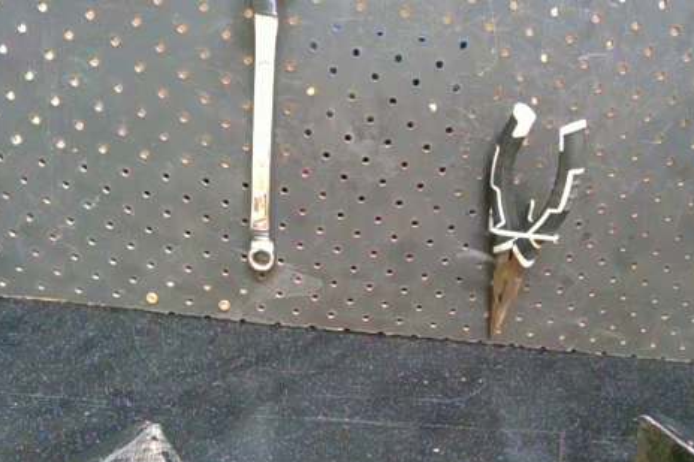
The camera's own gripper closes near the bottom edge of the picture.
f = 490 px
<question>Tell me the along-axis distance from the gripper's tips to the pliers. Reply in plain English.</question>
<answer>Moving straight along its axis, the tool tip reaches the level of the pliers after 0.246 m.</answer>
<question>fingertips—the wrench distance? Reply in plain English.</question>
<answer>From the fingertips, the distance to the wrench comes to 0.270 m.</answer>
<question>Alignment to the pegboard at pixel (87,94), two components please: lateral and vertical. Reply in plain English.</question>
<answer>Centering the claw on the pegboard means moving it 0.203 m left and 0.038 m up.</answer>
